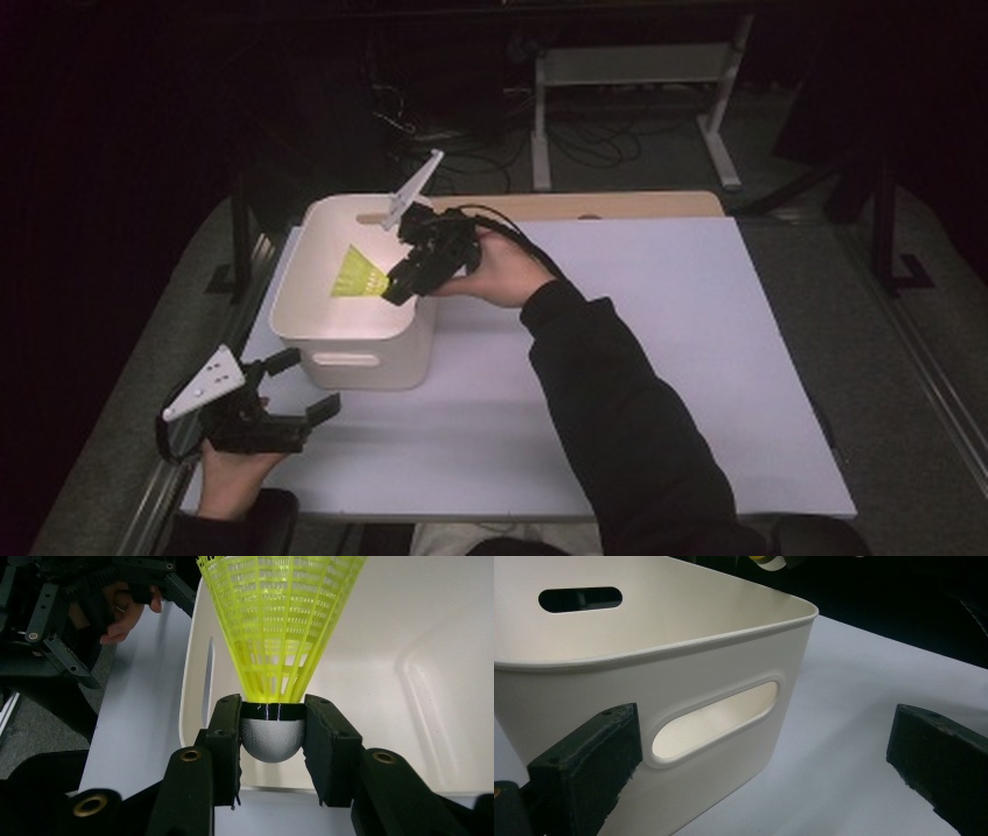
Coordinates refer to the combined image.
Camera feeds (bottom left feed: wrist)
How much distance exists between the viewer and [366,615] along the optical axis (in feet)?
0.873

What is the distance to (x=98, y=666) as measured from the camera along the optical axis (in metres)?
1.146

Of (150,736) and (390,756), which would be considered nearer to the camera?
(390,756)

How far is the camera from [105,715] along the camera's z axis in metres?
0.310

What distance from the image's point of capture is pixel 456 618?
251 millimetres

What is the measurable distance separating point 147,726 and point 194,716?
0.167 metres

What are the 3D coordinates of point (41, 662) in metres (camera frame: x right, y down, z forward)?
(-0.214, -0.035, 0.262)

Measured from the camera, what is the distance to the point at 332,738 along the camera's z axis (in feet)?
0.232

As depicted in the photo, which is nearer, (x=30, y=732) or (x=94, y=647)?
(x=94, y=647)

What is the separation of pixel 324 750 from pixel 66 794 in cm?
51.2

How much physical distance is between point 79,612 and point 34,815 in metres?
0.336

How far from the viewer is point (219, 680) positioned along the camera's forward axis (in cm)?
22.9

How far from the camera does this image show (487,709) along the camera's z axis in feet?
0.736

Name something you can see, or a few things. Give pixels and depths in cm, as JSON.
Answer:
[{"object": "yellow shuttlecock", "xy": [279, 631], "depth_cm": 7.8}]

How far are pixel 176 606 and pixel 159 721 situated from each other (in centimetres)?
18.2

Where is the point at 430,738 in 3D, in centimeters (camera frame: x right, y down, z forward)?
(19.8, 4.6, 27.1)

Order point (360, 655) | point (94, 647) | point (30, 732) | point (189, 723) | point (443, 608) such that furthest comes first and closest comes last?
point (30, 732) > point (360, 655) > point (94, 647) > point (443, 608) > point (189, 723)

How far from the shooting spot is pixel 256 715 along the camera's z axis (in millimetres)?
87
